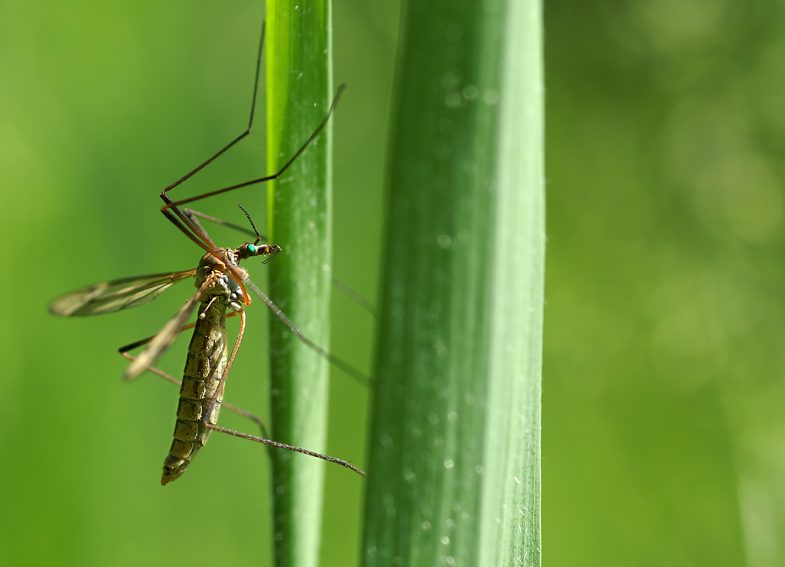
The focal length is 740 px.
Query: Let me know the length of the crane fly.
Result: 33 mm
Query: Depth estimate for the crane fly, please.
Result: 55 mm
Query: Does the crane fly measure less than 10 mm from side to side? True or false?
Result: false
